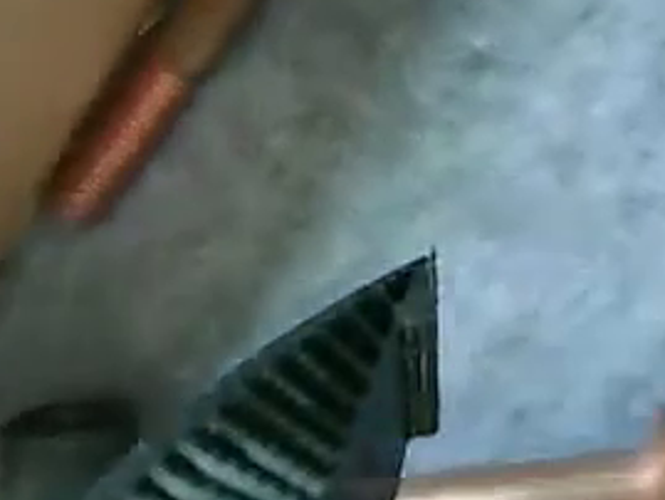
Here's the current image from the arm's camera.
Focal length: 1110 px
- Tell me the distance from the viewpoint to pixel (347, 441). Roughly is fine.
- About 10 centimetres
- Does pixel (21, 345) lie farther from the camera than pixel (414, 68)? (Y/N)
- Y
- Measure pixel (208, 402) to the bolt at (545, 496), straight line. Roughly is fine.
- About 6 centimetres
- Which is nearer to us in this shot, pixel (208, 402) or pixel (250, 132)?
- Pixel (208, 402)
